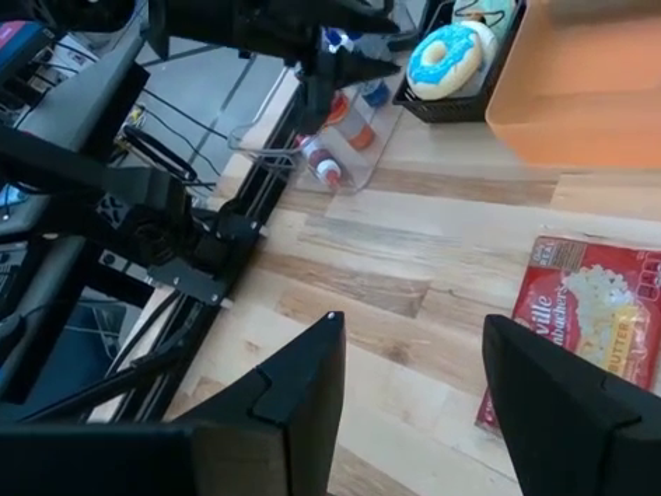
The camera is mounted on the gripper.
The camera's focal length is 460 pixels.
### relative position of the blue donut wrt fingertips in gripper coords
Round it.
2 inches right, then 3 inches up, then 16 inches forward

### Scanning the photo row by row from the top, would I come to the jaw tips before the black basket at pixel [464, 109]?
no

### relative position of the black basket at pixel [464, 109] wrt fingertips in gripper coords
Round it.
3 inches right, then 1 inch up, then 16 inches forward

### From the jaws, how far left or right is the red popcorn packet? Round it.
6 inches right

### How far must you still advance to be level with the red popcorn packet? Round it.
8 inches

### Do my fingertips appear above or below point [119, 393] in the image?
above

